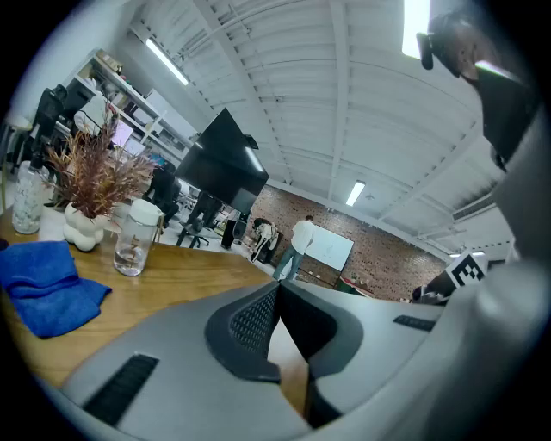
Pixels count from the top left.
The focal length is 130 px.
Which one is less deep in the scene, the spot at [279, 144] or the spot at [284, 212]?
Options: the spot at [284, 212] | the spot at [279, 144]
the spot at [279, 144]
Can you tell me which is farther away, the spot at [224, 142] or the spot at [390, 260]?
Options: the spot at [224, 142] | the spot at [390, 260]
the spot at [390, 260]
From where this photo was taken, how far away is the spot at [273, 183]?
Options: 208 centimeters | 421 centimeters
421 centimeters
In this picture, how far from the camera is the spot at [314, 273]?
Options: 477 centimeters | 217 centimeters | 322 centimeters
322 centimeters
